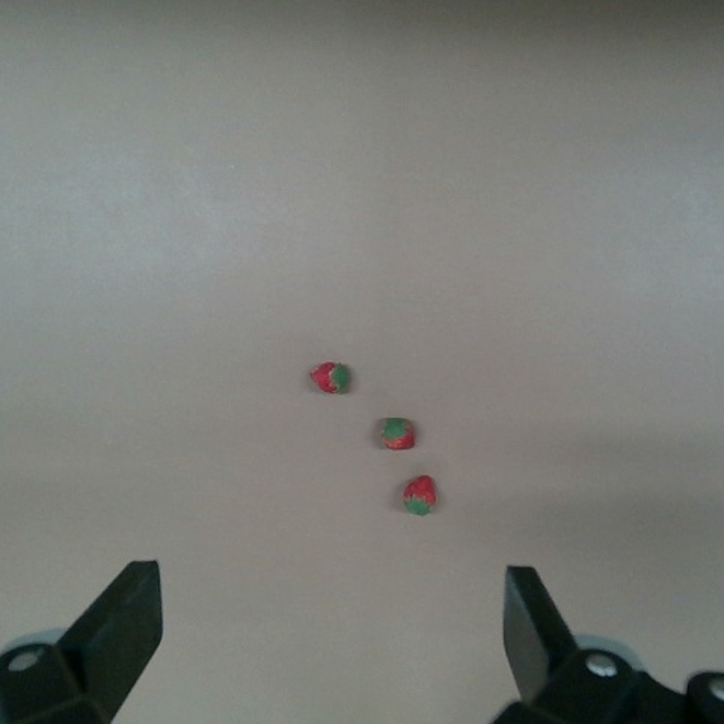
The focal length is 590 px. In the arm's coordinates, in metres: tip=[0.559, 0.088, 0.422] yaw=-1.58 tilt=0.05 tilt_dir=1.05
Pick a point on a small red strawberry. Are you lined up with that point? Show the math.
Small red strawberry: at (331, 376)
Going straight down, the gripper lands at: (381, 385)
Offset right in the picture ≈ -0.048 m
Offset up in the picture ≈ 0.012 m
Picture right, in the arm's axes = (cos(yaw), sin(yaw)) = (cos(-1.58), sin(-1.58)) = (-0.009, -1.000)
Picture up, in the arm's axes = (-sin(yaw), cos(yaw)) = (1.000, -0.009)
Move = offset right * picture right + offset up * picture up = -0.048 * (-0.009, -1.000) + 0.012 * (1.000, -0.009) = (0.012, 0.048) m
Target = tip + move = (0.559, 0.088) + (0.012, 0.048) = (0.571, 0.136) m
Distance to move = sqrt(0.012^2 + 0.048^2) = 0.049 m
Lined up (within 0.02 m)? 0.049 >= 0.02, so no
